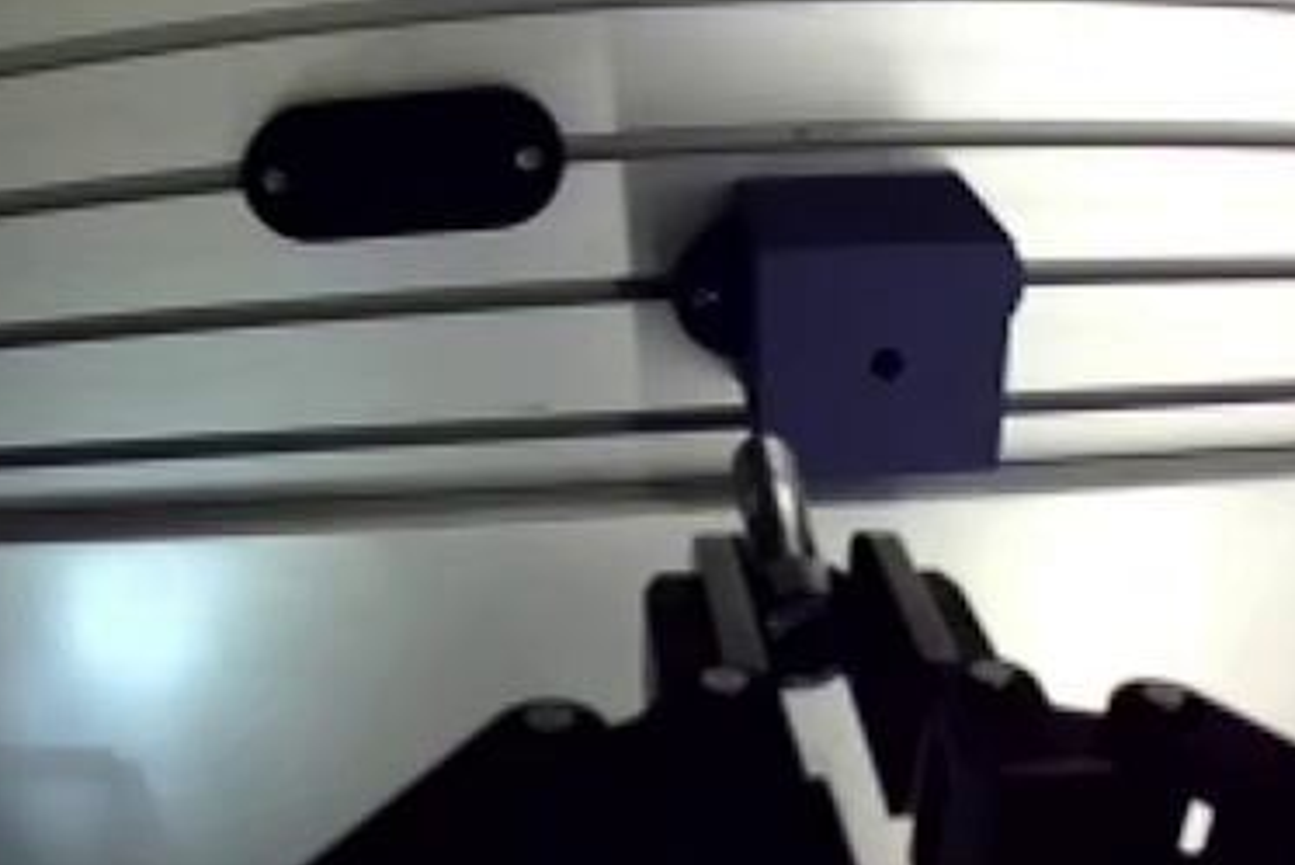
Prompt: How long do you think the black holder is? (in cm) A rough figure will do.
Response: About 10 cm.

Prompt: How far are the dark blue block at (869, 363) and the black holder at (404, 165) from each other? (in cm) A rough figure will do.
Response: Roughly 15 cm in a straight line.

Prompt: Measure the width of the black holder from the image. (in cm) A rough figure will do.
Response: About 5 cm.

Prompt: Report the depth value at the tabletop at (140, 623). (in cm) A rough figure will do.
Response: It's about 50 cm away.

